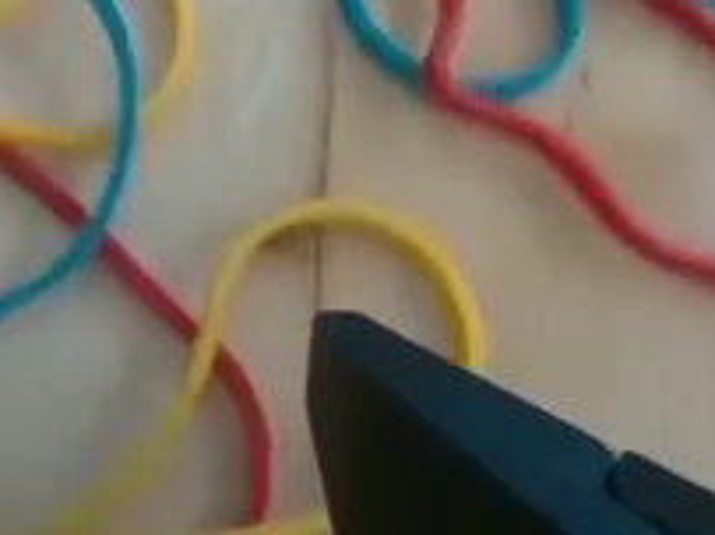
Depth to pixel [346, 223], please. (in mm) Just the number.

137

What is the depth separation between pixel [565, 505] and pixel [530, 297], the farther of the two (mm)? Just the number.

63

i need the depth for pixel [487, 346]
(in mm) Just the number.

137

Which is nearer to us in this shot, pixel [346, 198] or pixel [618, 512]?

pixel [618, 512]

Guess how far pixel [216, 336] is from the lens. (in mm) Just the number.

128

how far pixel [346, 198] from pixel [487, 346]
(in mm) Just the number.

23

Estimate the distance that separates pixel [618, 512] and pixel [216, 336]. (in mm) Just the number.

60

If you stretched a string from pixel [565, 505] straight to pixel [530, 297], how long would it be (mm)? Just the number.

64

